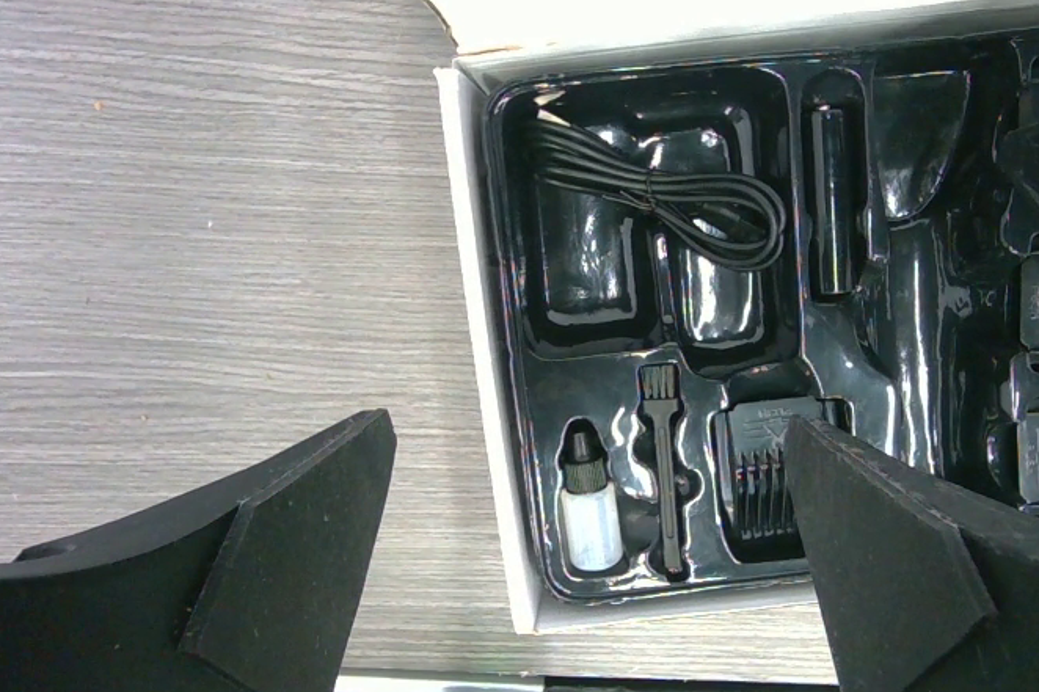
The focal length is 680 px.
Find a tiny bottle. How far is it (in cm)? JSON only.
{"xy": [592, 534], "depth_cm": 25.4}
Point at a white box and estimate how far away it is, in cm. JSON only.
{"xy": [542, 21], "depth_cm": 21.6}
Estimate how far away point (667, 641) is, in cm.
32.0
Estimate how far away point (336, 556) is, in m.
0.12
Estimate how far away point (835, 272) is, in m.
0.24
